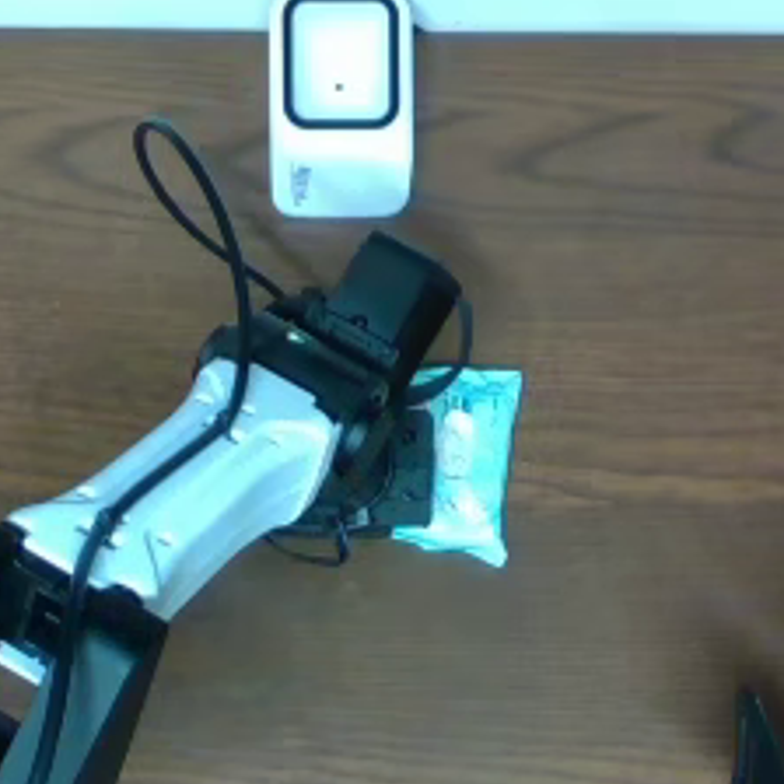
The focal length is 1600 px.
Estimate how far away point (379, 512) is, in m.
0.86
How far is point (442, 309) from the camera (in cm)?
77.6
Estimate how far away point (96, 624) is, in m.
0.52
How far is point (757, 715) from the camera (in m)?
0.74
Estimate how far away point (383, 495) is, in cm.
85.2
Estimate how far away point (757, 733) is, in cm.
73.4
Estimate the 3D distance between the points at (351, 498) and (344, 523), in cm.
5.0
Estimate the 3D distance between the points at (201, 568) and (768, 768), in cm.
28.6
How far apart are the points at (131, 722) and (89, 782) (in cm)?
2.6
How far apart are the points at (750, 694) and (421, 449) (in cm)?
22.0
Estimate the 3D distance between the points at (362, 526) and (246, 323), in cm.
19.3
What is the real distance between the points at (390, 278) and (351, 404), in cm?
10.4
